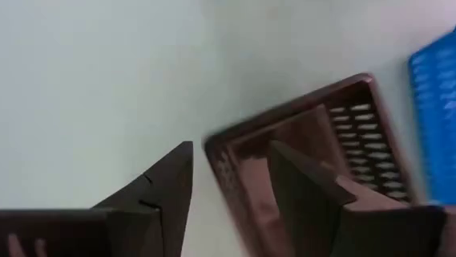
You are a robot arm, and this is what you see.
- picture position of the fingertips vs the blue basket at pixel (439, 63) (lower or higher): lower
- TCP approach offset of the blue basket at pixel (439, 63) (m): 0.087
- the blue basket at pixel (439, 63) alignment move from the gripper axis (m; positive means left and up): (-0.150, 0.023)
